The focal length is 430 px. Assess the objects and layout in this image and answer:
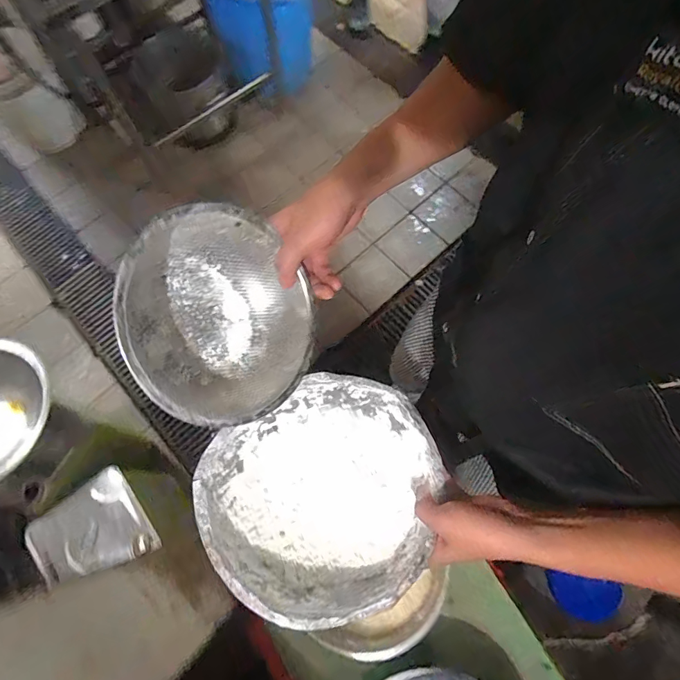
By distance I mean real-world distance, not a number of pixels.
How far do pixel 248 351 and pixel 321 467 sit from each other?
0.616 feet

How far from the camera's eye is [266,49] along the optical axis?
1.81 m

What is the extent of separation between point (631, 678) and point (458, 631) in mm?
796

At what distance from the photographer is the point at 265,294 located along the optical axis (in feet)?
1.51

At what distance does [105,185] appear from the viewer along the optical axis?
1762 mm

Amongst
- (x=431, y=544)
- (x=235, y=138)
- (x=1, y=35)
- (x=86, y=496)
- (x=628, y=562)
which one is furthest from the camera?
(x=235, y=138)

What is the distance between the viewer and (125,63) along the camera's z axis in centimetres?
161.7

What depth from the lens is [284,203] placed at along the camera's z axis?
6.412 feet

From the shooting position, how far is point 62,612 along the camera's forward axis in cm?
42.4

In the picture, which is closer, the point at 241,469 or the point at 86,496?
the point at 241,469

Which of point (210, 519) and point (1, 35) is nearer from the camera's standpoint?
point (210, 519)

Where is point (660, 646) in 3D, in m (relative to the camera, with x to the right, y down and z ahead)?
(0.907, 0.866, 1.213)

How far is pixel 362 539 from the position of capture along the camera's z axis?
0.51m

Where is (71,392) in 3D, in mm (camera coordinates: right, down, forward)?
(-875, 170, 1399)

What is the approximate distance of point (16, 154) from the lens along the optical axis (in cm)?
187.6

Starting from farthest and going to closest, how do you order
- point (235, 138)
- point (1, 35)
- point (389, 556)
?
point (235, 138) → point (1, 35) → point (389, 556)

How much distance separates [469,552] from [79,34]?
82.32 inches

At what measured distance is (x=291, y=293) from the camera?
0.45 m

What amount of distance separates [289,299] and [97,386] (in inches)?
50.87

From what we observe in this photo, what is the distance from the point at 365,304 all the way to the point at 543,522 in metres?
1.38

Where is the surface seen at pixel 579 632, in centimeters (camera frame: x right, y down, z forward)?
(66.9, 81.8, 120.1)

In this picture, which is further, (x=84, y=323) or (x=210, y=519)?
(x=84, y=323)

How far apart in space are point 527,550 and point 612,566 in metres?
0.07
